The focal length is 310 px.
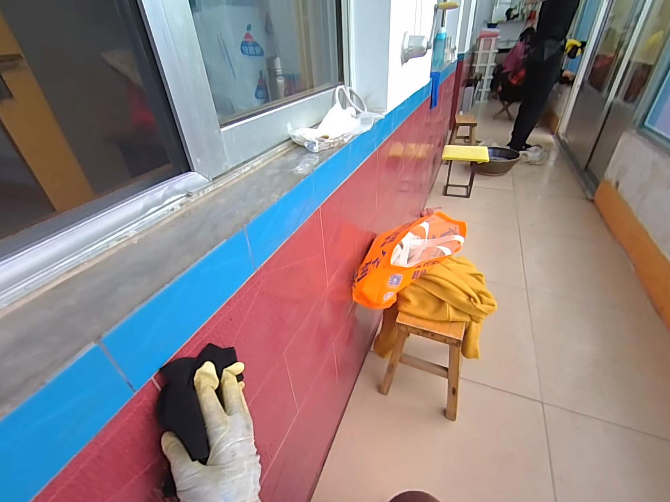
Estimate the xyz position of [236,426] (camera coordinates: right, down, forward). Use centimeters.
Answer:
(-10.5, 18.7, 33.4)

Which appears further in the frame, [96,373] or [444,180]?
[444,180]

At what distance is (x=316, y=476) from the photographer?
2.827 ft

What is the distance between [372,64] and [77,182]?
1.240m

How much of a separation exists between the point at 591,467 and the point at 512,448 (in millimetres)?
200

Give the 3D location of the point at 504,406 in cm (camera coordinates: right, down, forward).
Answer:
(54.7, 50.2, 101.0)

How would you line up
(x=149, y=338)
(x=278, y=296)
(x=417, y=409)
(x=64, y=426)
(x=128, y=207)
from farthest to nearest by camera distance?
1. (x=417, y=409)
2. (x=278, y=296)
3. (x=128, y=207)
4. (x=149, y=338)
5. (x=64, y=426)

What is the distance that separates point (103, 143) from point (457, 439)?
1.747m

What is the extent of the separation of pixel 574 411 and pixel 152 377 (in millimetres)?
1220

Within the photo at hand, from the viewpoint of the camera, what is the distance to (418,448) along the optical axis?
935mm

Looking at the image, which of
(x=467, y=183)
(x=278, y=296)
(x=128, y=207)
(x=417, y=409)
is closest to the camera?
(x=128, y=207)

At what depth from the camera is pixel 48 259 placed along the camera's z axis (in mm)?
316

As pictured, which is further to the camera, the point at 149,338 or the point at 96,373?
the point at 149,338

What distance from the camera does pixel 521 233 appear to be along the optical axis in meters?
1.876

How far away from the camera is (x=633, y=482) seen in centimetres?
83.3

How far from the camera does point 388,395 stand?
1.050m

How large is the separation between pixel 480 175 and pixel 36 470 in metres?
2.736

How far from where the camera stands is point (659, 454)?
87.1 cm

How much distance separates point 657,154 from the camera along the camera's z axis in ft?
4.946

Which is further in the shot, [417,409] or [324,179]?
[417,409]

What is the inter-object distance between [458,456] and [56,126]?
1777 millimetres

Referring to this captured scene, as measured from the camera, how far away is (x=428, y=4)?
0.931 m

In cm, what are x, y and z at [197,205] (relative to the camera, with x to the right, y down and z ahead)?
(-20.5, -6.9, 46.8)
